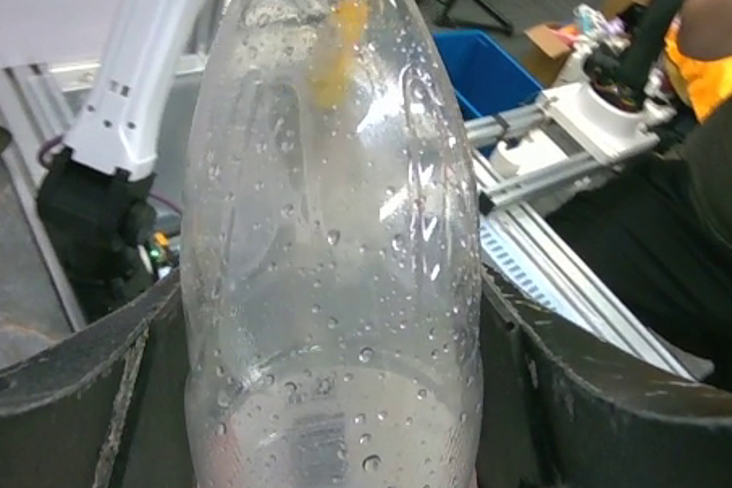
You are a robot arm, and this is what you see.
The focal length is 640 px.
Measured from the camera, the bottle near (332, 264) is 91mm away.
